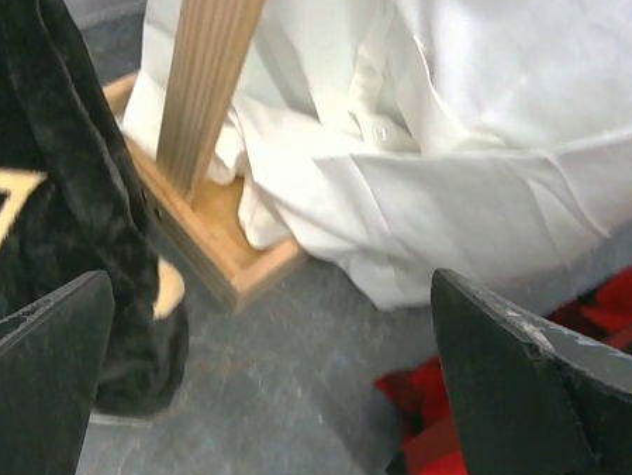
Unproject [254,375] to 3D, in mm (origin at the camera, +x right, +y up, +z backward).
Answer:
(-53, -116, -468)

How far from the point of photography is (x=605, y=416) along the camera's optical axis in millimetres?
74

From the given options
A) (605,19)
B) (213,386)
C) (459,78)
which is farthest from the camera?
(213,386)

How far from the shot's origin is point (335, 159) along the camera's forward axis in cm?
41.3

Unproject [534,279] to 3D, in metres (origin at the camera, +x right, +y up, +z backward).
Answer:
(0.161, -0.031, -0.419)

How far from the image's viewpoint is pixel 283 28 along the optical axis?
17.47 inches

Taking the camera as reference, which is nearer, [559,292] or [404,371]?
[404,371]

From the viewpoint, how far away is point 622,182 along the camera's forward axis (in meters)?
0.305

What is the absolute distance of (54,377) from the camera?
108 millimetres

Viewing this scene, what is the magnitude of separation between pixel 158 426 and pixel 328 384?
14.6 cm

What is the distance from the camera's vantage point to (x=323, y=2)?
1.381 ft

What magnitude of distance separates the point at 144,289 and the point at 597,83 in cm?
30.1

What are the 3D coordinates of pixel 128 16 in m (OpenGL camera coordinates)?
(-0.218, 0.258, -0.613)

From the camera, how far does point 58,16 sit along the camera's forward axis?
39.6 cm

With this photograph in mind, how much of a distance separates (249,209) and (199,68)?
0.570ft

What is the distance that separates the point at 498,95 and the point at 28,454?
312 mm

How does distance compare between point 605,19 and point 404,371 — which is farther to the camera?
point 404,371

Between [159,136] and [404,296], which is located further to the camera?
[404,296]

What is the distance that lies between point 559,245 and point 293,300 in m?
0.235

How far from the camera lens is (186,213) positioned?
461 mm

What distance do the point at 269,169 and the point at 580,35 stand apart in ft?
0.792

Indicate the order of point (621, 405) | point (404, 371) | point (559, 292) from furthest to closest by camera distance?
point (559, 292), point (404, 371), point (621, 405)

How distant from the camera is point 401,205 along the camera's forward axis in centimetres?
41.2
